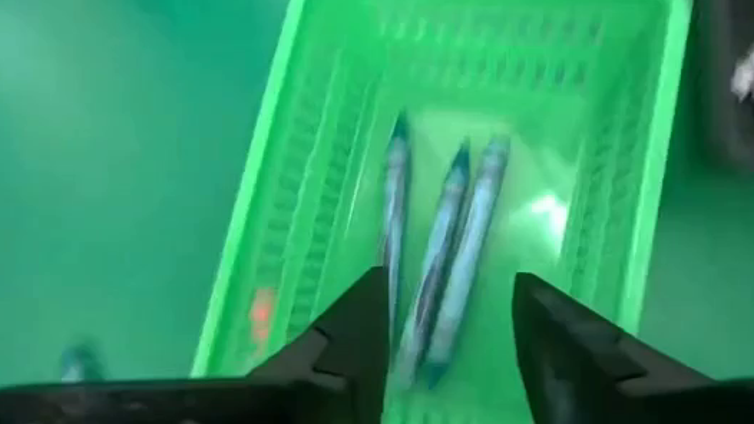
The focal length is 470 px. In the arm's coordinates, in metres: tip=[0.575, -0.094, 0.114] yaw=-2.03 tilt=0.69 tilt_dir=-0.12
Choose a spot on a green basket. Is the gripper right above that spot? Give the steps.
Green basket: at (306, 141)
Spot straight below the gripper: (488, 314)
Gap right in the image ≈ -0.054 m
Gap up in the image ≈ 0.055 m
Image right, in the arm's axes = (cos(yaw), sin(yaw)) = (cos(-2.03), sin(-2.03)) = (-0.443, -0.896)
Image up, in the arm's axes = (-sin(yaw), cos(yaw)) = (0.896, -0.443)
Move = gap right × image right + gap up × image up = -0.054 × (-0.443, -0.896) + 0.055 × (0.896, -0.443) = (0.073, 0.024) m
Goal = tip + move = (0.575, -0.094) + (0.073, 0.024) = (0.648, -0.070) m
Distance to move = √(0.073² + 0.024²) = 0.077 m
Lined up (within 0.02 m)? 0.077 ≥ 0.02, so no
